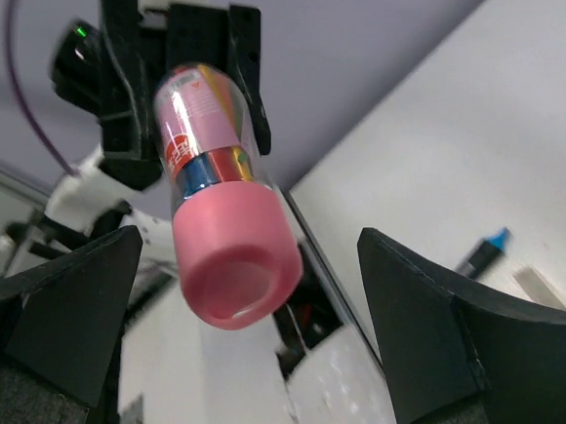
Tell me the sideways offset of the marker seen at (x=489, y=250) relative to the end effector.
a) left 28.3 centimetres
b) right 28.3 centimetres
b) right 28.3 centimetres
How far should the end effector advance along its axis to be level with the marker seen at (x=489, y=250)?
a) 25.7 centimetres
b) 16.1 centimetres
b) 16.1 centimetres
